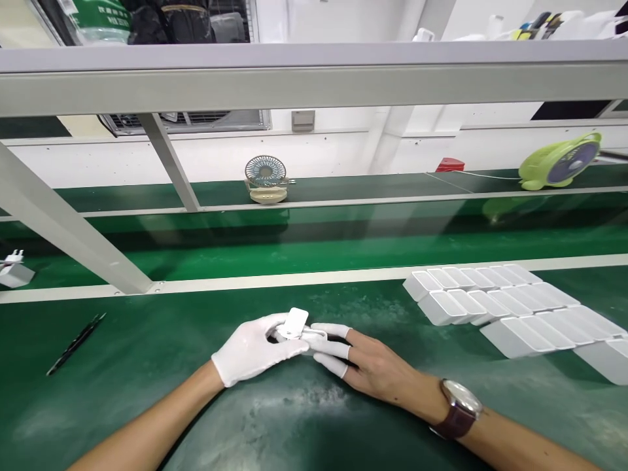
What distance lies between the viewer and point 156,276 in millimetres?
438

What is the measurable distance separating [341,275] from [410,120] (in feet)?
6.302

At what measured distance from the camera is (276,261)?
0.532 meters

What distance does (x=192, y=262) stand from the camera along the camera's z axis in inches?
19.38

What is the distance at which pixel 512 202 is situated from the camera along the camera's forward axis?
1164mm

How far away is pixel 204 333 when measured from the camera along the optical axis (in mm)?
332

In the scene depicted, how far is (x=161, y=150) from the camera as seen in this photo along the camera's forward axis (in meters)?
0.538

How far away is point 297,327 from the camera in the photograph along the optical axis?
0.974 ft

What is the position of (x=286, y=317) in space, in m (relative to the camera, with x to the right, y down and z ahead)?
(-0.044, 0.170, 0.313)

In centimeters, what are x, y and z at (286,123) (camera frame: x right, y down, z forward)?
(-26.3, -136.0, 187.9)

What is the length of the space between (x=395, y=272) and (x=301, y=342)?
0.286 m

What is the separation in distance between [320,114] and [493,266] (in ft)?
6.615

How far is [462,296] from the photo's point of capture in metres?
0.403

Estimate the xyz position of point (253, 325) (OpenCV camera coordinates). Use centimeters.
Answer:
(-8.9, 17.4, 28.8)

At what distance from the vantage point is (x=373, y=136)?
6.790 feet
